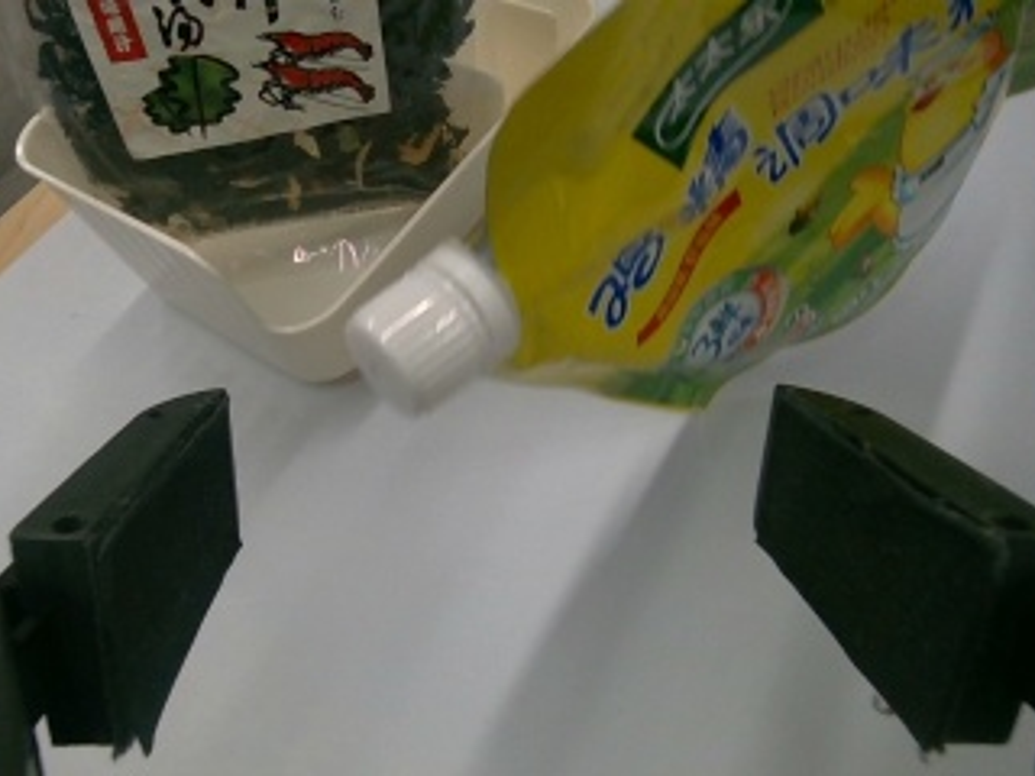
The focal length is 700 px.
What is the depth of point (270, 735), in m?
0.230
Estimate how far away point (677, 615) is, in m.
0.227
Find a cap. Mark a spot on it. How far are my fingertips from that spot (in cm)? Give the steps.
Where the fingertips would meet: pixel (484, 434), depth ≈ 11.4 cm
Cap: pixel (435, 331), depth ≈ 10.2 cm
Forward = object depth - fingertip depth = 10.2 - 11.4 = -1.2 cm
Right of the fingertips ≈ -0.8 cm
Down from the fingertips ≈ -1.6 cm
Distance = sqrt(forward^2 + right^2 + down^2) = sqrt((-1.2)^2 + (-0.8)^2 + (-1.6)^2) = 2.2 cm
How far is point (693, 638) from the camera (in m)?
0.222
